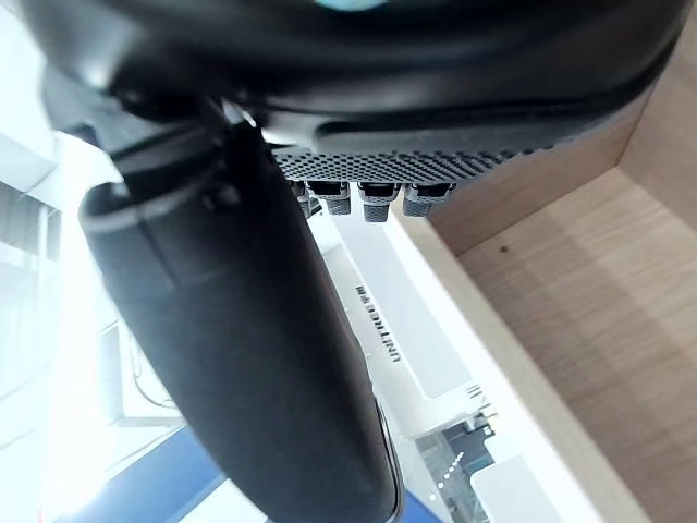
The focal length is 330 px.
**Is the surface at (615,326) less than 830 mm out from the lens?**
Yep

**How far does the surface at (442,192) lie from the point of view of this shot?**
119 mm

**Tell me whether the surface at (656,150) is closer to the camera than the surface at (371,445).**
Nope

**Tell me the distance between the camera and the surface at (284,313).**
50 mm

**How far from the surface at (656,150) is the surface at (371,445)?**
479 mm

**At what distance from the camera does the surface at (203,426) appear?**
54 mm

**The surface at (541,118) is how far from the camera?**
49 mm

